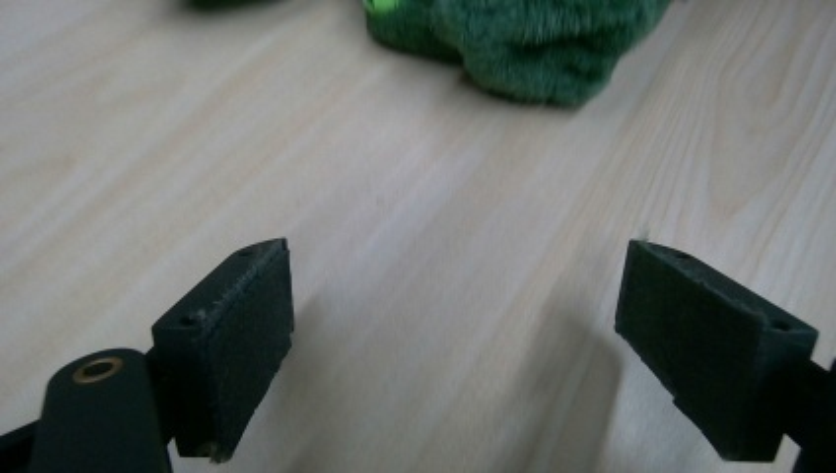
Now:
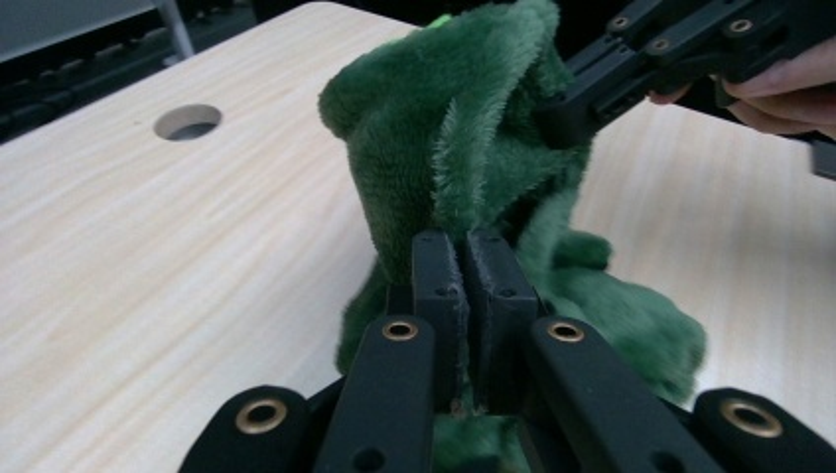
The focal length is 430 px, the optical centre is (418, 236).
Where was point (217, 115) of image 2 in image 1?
out of view
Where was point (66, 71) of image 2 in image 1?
out of view
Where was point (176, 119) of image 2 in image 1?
out of view
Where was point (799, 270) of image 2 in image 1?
out of view
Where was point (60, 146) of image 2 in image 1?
out of view
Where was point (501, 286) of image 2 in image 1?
on the gripper
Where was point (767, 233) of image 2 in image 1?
out of view
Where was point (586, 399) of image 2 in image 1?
on the gripper
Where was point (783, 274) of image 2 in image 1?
out of view
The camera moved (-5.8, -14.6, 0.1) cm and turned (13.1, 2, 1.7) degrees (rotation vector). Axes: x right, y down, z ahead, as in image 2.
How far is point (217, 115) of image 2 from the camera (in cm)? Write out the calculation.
In image 1: out of view, so can't triangulate
Depth by eye ≈ 34.8 cm
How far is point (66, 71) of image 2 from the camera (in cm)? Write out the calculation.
In image 1: out of view, so can't triangulate
Depth by eye ≈ 161.3 cm
